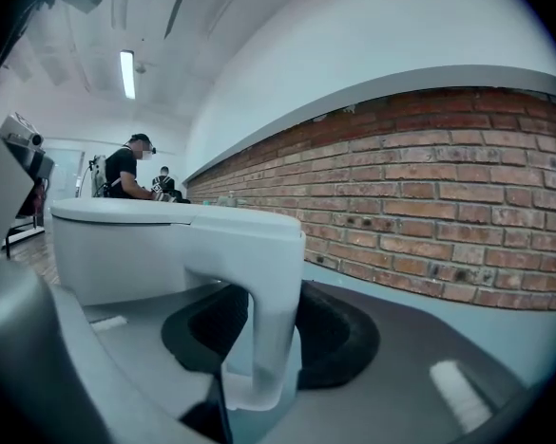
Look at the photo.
> Of the spot at (266, 295) and the spot at pixel (350, 279), is the latter farther from the camera?
Yes
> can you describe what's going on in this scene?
it's a wide fisheye view of a bright indoor room, with a large white curved piece of equipment filling the foreground over a dark grey surface. a brick and white wall runs along the right side. in the background on the left, a person in a dark top and cap is looking down, with someone else further back.
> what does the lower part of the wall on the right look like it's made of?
reddish-brown bricks
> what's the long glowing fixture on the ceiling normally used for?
lighting up the room
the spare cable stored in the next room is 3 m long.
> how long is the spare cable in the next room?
the spare cable is 3 m long.
> What's the z-distance of the spot at pixel (264, 273) from the camera in m?
0.068 m
> does the spot at pixel (275, 315) exceed 0.16 m in distance from the camera
No
